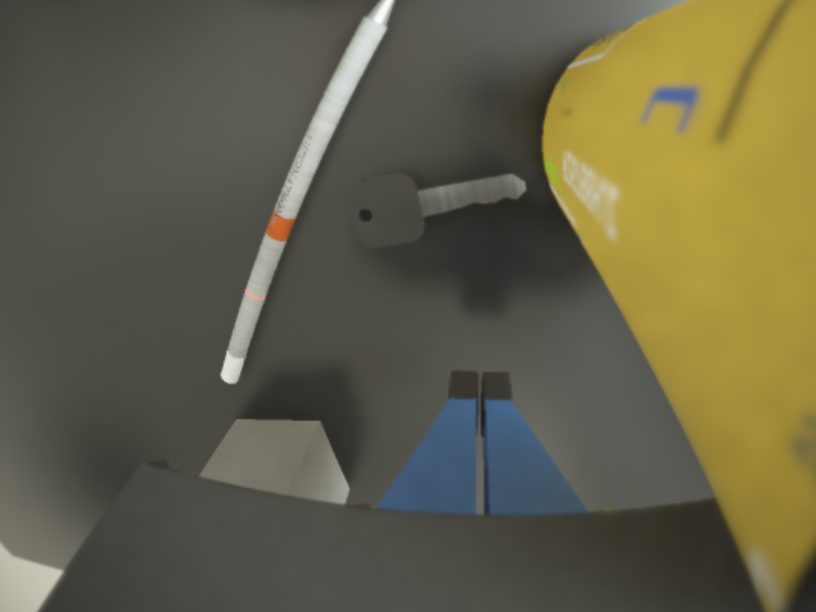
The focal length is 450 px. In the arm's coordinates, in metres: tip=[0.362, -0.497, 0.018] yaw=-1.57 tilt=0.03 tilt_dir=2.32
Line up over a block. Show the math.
Block: at (279, 459)
Spot straight below the gripper: (481, 338)
Error right in the image ≈ -0.069 m
Error up in the image ≈ -0.044 m
Image right, in the arm's axes = (cos(yaw), sin(yaw)) = (cos(-1.57), sin(-1.57)) = (0.001, -1.000)
Image up, in the arm's axes = (-sin(yaw), cos(yaw)) = (1.000, 0.001)
Move = error right × image right + error up × image up = -0.069 × (0.001, -1.000) + (-0.044) × (1.000, 0.001) = (-0.044, 0.069) m
New position = tip + move = (0.362, -0.497) + (-0.044, 0.069) = (0.318, -0.428) m
Distance to move = √((-0.044)² + 0.069²) = 0.082 m
Lined up before the move (within 0.02 m)? 0.082 ≥ 0.02, so no
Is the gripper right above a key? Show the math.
Key: at (412, 204)
Spot straight below the gripper: (481, 338)
Error right in the image ≈ -0.021 m
Error up in the image ≈ 0.043 m
Image right, in the arm's axes = (cos(yaw), sin(yaw)) = (cos(-1.57), sin(-1.57)) = (0.001, -1.000)
Image up, in the arm's axes = (-sin(yaw), cos(yaw)) = (1.000, 0.001)
Move = error right × image right + error up × image up = -0.021 × (0.001, -1.000) + 0.043 × (1.000, 0.001) = (0.043, 0.021) m
New position = tip + move = (0.362, -0.497) + (0.043, 0.021) = (0.405, -0.476) m
Distance to move = √(0.043² + 0.021²) = 0.048 m
Lined up (within 0.02 m)? 0.048 ≥ 0.02, so no
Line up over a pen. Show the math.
Pen: at (305, 176)
Spot straight below the gripper: (481, 338)
Error right in the image ≈ -0.052 m
Error up in the image ≈ 0.051 m
Image right, in the arm's axes = (cos(yaw), sin(yaw)) = (cos(-1.57), sin(-1.57)) = (0.001, -1.000)
Image up, in the arm's axes = (-sin(yaw), cos(yaw)) = (1.000, 0.001)
Move = error right × image right + error up × image up = -0.052 × (0.001, -1.000) + 0.051 × (1.000, 0.001) = (0.051, 0.052) m
New position = tip + move = (0.362, -0.497) + (0.051, 0.052) = (0.413, -0.445) m
Distance to move = √(0.051² + 0.052²) = 0.073 m
Lined up before the move (within 0.02 m)? 0.073 ≥ 0.02, so no
